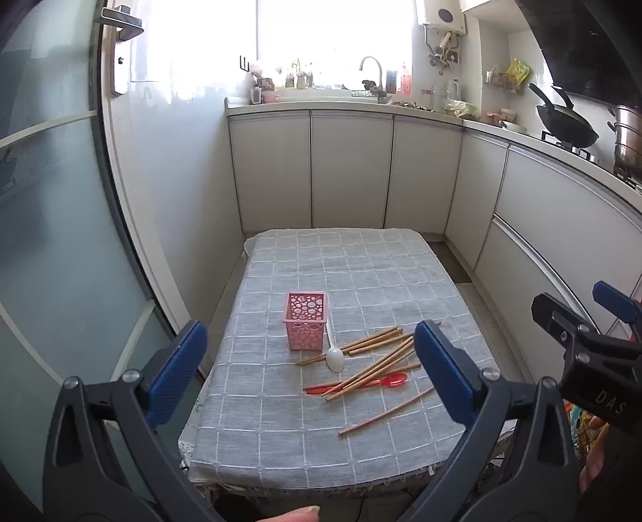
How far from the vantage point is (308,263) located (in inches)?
28.22

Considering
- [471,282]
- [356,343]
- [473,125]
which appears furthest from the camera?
[471,282]

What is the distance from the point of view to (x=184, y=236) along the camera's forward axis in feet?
2.410

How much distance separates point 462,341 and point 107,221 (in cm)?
72.6

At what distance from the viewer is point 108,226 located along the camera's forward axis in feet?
0.987

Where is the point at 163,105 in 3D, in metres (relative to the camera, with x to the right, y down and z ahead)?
(-0.408, -0.417, 0.522)

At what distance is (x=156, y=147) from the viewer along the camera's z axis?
533 millimetres

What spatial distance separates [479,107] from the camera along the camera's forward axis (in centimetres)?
107.5

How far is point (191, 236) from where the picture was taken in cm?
77.9

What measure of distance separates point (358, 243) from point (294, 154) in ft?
1.887

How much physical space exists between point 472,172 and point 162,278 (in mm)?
1291

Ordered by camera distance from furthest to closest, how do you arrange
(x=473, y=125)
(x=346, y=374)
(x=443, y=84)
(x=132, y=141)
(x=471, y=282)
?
1. (x=443, y=84)
2. (x=471, y=282)
3. (x=473, y=125)
4. (x=346, y=374)
5. (x=132, y=141)

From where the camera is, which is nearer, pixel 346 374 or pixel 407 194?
pixel 346 374

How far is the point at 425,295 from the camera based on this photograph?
589 mm

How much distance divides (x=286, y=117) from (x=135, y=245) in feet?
2.996

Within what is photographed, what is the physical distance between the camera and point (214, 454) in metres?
0.279

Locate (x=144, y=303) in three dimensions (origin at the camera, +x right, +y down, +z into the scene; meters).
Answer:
(-0.311, 0.095, 0.392)

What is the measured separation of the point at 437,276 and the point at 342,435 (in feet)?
1.671

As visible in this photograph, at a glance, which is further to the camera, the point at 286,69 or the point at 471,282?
the point at 286,69

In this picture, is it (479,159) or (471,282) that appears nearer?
(479,159)

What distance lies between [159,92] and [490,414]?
800mm

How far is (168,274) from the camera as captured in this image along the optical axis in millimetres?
462

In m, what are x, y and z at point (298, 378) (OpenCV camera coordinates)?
(-0.019, 0.228, 0.417)
